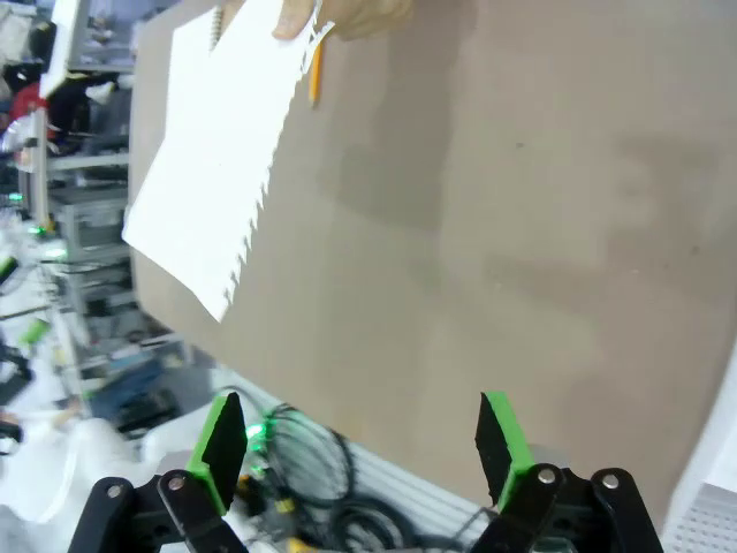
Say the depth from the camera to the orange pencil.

0.393 m

